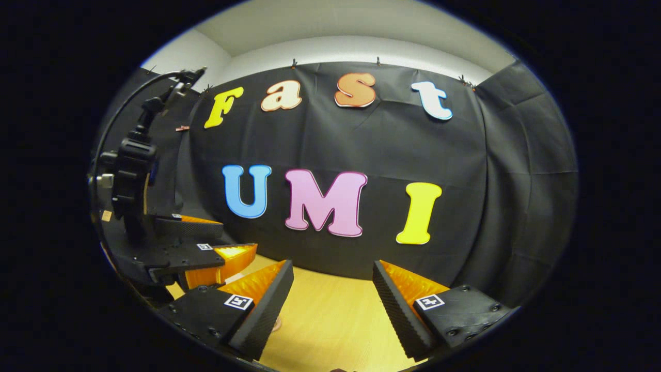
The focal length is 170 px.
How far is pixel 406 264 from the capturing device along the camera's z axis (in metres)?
0.645

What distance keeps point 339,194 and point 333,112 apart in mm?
418

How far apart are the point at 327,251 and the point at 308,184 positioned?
14.52 inches

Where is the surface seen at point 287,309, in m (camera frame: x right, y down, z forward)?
(-0.179, 0.554, 0.487)

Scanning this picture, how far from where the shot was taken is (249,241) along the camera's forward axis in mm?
859

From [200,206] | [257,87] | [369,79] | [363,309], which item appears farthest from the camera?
[200,206]

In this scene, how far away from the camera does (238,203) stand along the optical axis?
0.793 m

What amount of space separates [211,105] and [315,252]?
1320 mm

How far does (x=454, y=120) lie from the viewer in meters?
0.547

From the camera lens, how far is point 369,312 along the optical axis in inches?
19.07

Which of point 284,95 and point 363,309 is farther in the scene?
point 284,95

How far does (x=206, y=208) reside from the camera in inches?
34.41

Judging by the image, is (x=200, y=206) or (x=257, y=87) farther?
(x=200, y=206)

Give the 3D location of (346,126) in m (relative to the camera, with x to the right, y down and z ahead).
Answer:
(0.065, -0.313, 0.662)

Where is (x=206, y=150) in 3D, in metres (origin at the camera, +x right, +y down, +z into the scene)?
(-0.812, -0.296, 0.816)

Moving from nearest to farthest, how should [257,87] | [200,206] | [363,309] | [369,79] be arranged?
[363,309] < [369,79] < [257,87] < [200,206]

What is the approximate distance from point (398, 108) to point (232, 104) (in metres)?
0.954

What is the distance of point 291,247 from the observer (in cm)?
79.1

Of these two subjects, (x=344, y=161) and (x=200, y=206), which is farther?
(x=200, y=206)

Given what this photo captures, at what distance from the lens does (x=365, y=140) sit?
0.647 meters

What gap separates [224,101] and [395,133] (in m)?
1.062

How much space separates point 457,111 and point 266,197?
3.507 ft

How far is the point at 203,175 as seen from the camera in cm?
83.5
